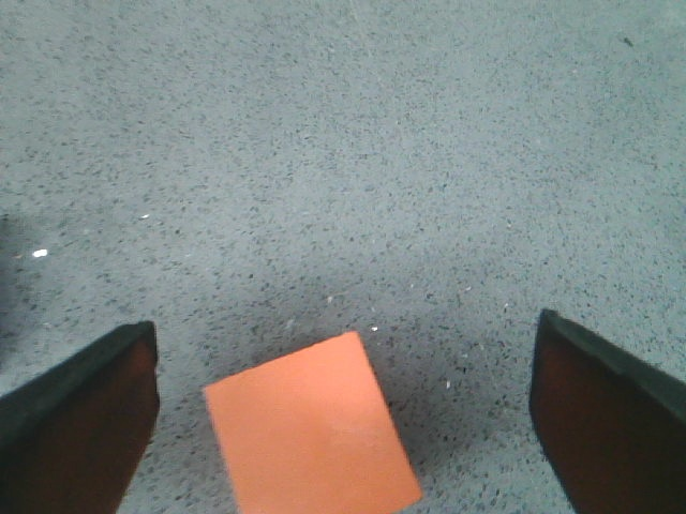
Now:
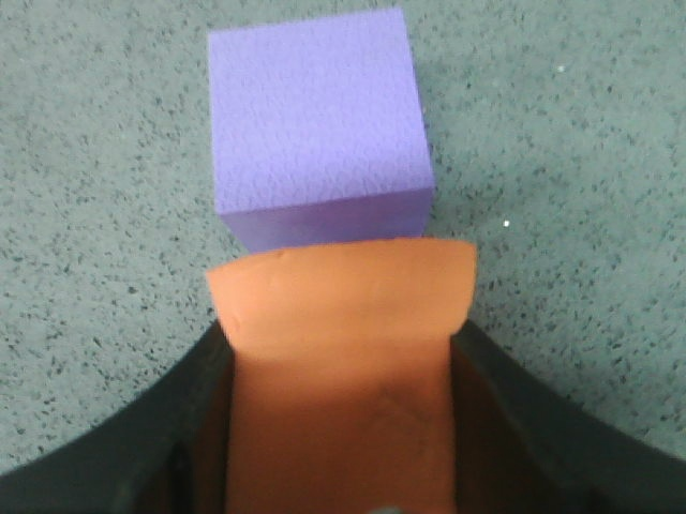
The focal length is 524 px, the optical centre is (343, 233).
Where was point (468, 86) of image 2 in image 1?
[63, 234]
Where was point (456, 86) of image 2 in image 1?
[51, 234]
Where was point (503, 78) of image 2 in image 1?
[93, 226]
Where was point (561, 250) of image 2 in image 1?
hidden
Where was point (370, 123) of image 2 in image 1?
out of view
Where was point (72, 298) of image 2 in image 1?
out of view
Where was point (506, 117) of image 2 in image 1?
[91, 258]
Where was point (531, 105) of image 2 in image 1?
[113, 247]
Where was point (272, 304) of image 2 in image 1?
out of view
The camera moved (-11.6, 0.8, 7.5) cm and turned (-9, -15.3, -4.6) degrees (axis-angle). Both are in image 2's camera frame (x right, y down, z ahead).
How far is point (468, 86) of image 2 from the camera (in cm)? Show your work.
Same point in image 1: (63, 234)
Lens distortion: small
Corrected for the turn = (63, 234) rotated by (9, 15.3, 4.6) degrees = (225, 139)
Disparity in x = 225 - 468 = -243 px
Pixels from centre = 225 - 343 = -118 px
Depth = (focal length × move right - pixels from centre × move ahead) / disparity = (524 × (-11.6) - (-118) × 7.5) / (-243) = (-6078.4 - (-885)) / (-243) = -5193.4 / (-243) = 21.4 cm
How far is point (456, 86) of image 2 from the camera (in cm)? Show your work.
Same point in image 1: (51, 234)
Lens distortion: small
Corrected for the turn = (51, 234) rotated by (9, 15.3, 4.6) degrees = (215, 139)
Disparity in x = 215 - 456 = -241 px
Pixels from centre = 215 - 343 = -128 px
Depth = (focal length × move right - pixels from centre × move ahead) / disparity = (524 × (-11.6) - (-128) × 7.5) / (-241) = (-6078.4 - (-960)) / (-241) = -5118.4 / (-241) = 21.2 cm
